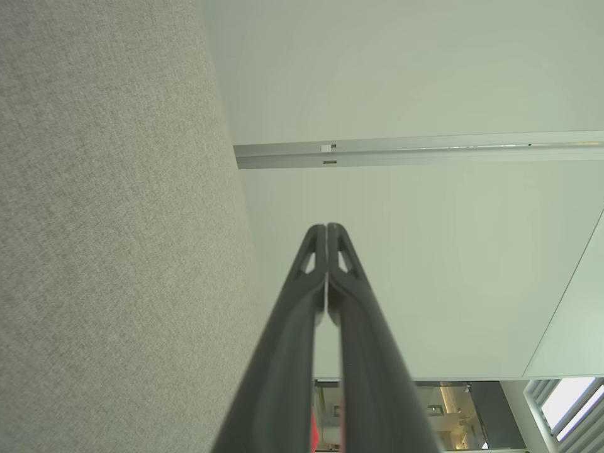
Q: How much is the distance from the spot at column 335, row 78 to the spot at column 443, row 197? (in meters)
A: 0.423 m
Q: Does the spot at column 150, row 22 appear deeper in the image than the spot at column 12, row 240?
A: yes
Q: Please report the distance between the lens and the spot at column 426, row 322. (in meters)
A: 1.073 m
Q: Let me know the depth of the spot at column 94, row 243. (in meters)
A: 0.183 m
